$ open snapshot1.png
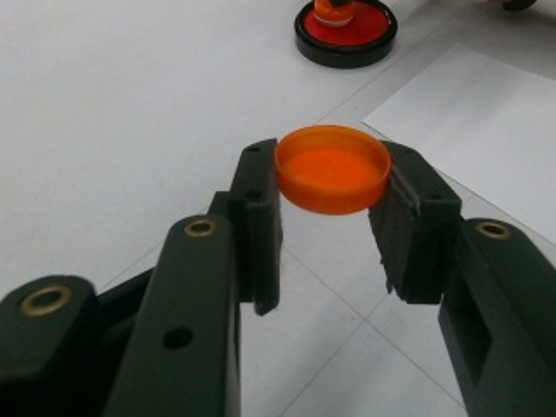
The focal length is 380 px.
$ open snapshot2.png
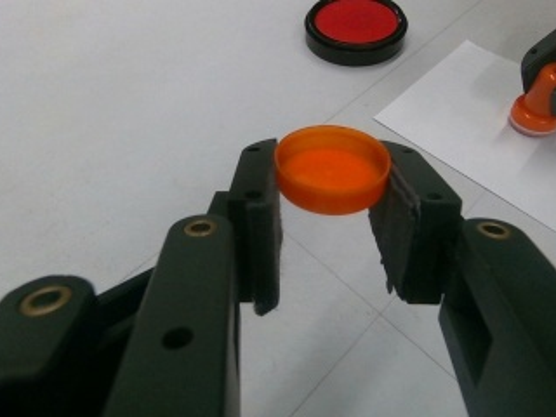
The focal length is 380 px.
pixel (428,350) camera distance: 0.146 meters.
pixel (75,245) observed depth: 0.185 meters.
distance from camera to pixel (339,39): 0.241 meters.
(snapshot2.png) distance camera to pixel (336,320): 0.156 meters.
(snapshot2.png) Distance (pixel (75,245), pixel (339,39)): 0.195 meters.
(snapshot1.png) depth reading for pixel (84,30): 0.285 meters.
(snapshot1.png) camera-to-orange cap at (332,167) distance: 0.107 meters.
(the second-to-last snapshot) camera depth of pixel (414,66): 0.240 meters.
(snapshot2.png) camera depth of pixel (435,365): 0.143 meters.
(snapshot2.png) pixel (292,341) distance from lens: 0.153 meters.
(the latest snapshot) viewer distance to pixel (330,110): 0.224 meters.
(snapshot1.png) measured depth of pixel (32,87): 0.252 meters.
